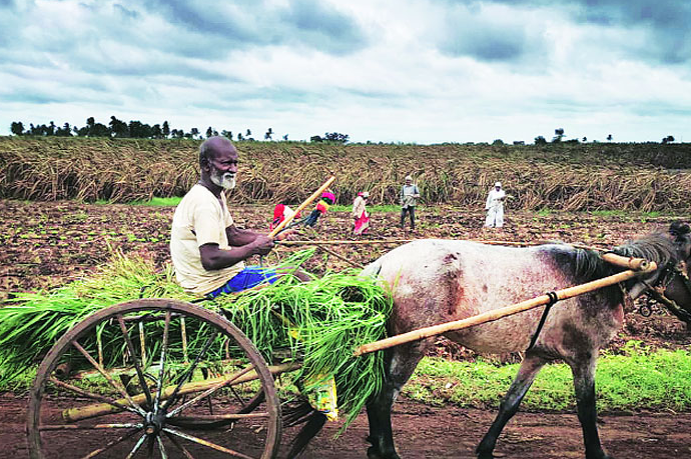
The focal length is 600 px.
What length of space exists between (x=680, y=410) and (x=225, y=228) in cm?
483

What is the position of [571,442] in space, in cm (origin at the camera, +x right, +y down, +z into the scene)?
(191, 180, 503)

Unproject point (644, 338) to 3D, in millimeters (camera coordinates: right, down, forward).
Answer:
(4109, 1501, 8172)

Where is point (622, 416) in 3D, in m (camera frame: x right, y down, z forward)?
(2.68, 1.81, 5.75)

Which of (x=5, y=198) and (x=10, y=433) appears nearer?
(x=10, y=433)

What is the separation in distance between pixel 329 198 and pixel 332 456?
207cm

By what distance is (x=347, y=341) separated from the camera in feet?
13.1

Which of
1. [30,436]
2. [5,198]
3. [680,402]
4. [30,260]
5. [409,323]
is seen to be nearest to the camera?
[30,436]

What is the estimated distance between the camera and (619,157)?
43.2m

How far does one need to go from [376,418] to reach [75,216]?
18.6 m

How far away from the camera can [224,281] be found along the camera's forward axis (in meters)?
4.22

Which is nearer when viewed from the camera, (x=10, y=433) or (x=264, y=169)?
(x=10, y=433)

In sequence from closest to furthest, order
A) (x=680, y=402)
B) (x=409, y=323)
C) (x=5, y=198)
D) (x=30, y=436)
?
(x=30, y=436) < (x=409, y=323) < (x=680, y=402) < (x=5, y=198)

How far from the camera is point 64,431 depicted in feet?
16.5

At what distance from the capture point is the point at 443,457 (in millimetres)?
4674

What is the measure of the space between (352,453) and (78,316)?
2.36m

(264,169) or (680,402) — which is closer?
(680,402)

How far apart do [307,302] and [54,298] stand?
1710mm

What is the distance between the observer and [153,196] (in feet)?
90.2

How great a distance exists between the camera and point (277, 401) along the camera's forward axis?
11.7 feet

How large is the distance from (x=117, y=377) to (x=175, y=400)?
2.18 ft

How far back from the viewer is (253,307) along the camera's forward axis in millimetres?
3861

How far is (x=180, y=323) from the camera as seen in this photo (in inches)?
149
